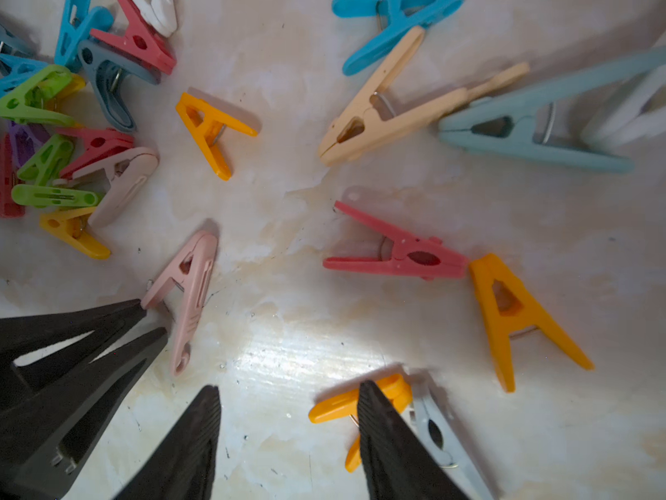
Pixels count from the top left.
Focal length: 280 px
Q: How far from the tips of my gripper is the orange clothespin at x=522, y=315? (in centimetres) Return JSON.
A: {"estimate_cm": 9.3}
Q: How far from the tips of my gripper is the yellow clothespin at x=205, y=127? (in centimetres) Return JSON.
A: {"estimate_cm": 12.8}
